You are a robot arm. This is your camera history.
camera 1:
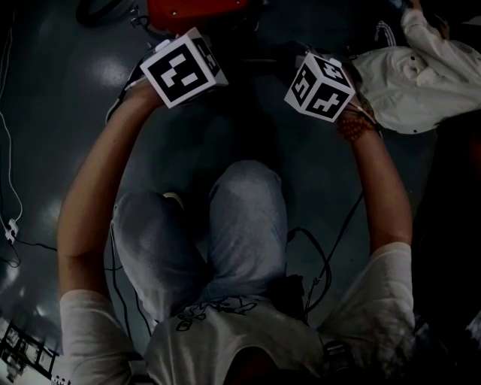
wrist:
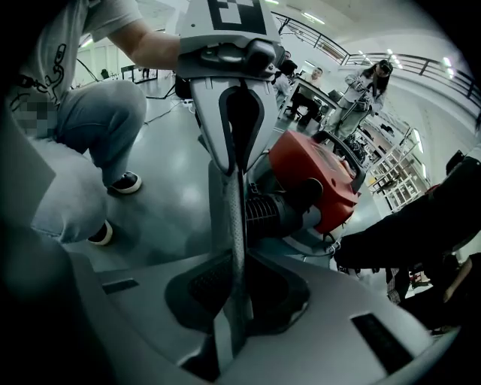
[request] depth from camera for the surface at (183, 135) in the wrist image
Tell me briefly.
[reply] Depth: 29.3 in.
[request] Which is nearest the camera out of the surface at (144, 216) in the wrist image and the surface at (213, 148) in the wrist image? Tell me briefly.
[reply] The surface at (213, 148) in the wrist image is the nearer one.
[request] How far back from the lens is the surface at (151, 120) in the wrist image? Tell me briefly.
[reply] Around 30.0 in.
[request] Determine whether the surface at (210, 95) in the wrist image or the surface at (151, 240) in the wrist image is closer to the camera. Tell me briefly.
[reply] The surface at (210, 95) in the wrist image is nearer the lens.
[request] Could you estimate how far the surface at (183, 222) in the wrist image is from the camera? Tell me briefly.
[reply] I'd estimate 17.7 in.
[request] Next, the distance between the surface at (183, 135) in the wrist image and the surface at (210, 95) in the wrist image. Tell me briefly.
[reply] I'd say 33.6 in.
